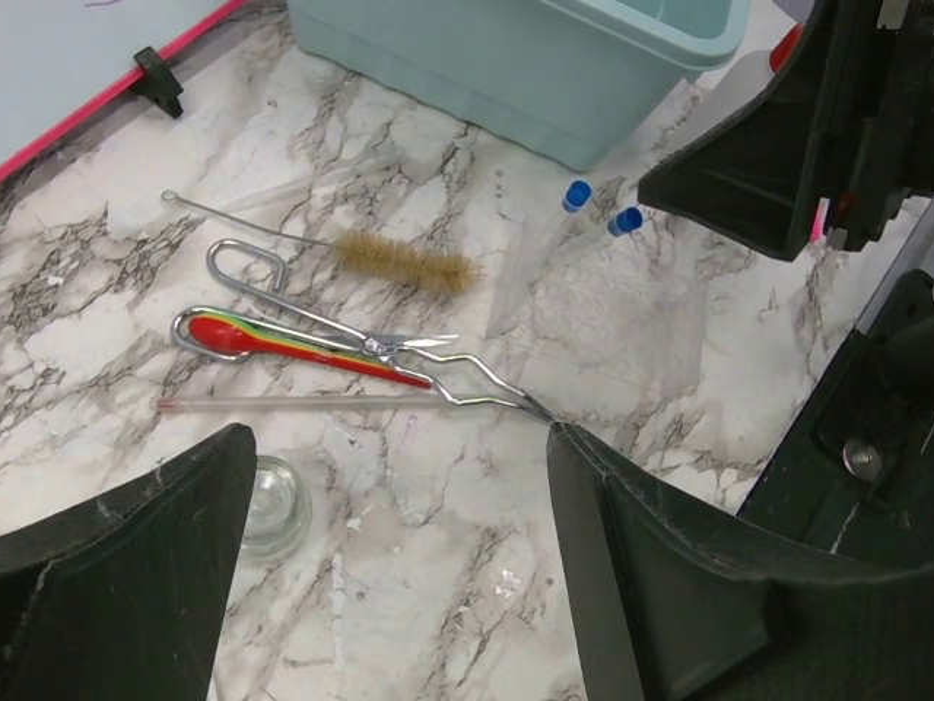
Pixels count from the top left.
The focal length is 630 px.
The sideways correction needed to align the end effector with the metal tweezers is 2.4 centimeters left.
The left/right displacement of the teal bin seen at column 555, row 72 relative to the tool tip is 8.3 centimeters right.
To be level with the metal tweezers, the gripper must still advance 17.0 centimeters.
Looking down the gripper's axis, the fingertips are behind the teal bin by 29.8 centimeters.
